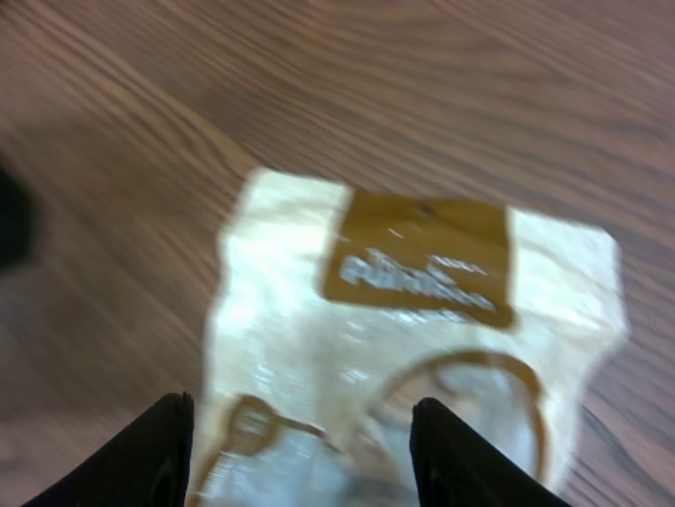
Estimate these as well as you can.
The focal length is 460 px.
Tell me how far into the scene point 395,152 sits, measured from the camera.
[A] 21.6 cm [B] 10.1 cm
A

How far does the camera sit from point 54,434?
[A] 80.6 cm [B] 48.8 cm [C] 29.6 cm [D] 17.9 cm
D

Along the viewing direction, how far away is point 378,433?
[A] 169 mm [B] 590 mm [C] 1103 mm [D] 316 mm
A

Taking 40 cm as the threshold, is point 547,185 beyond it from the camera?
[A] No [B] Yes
A

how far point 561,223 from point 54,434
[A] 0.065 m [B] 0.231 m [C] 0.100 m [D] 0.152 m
B

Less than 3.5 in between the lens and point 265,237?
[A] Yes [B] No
B

